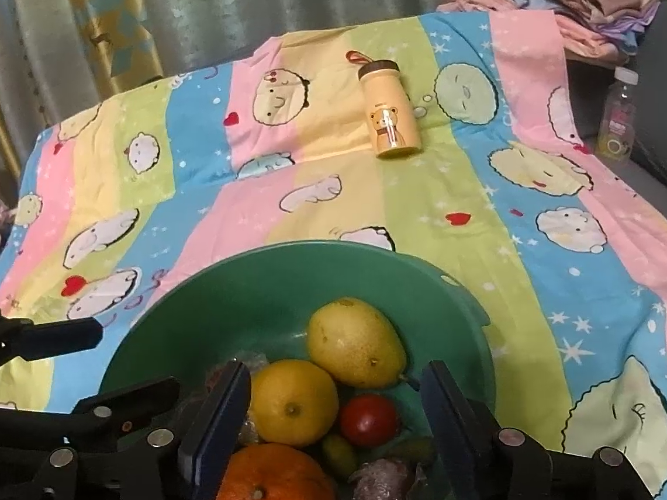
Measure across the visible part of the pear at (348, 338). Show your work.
Real span ≈ 6.6 cm
Edges: (315, 312), (399, 378)
Apparent span = √((399 - 315)² + (378 - 312)²) = 107 px
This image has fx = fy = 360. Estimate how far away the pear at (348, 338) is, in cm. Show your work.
Depth = focal length × real span / apparent span = 360 × 6.6 / 107 = 22.2 cm
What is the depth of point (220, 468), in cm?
7.6
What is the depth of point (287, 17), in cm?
79.3
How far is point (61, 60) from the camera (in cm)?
74.6
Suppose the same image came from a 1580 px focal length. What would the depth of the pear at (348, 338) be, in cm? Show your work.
Depth = focal length × real span / apparent span = 1580 × 6.6 / 107 = 97.5 cm
